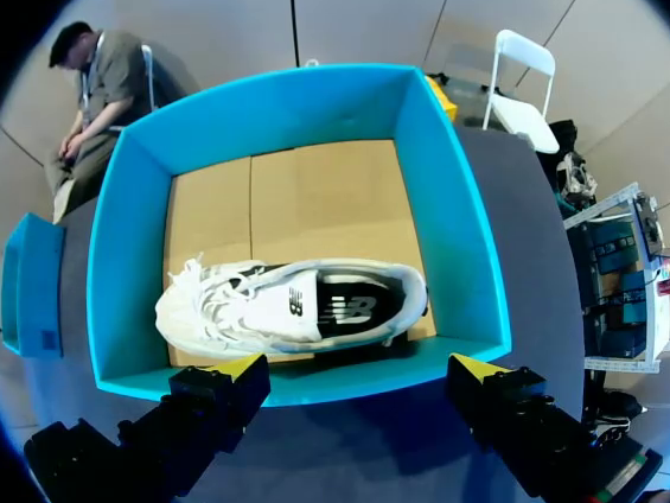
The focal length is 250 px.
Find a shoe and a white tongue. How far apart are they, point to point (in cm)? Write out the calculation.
Shoe: at (313, 306), depth: about 17.6 cm
White tongue: at (282, 310), depth: about 18.1 cm
Difference across the image: about 2.5 cm
Depth difference = 18.1 - 17.6 = 0.5 cm
Total distance = sqrt(difference across the image^2 + depth difference^2) = sqrt(2.5^2 + 0.5^2) = 2.5 cm
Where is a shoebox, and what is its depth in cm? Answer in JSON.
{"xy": [326, 134], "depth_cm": 30.8}
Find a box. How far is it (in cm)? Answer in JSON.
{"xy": [285, 110], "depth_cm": 24.8}
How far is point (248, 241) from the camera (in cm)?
29.2
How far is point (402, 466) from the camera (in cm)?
25.0
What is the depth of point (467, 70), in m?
1.266
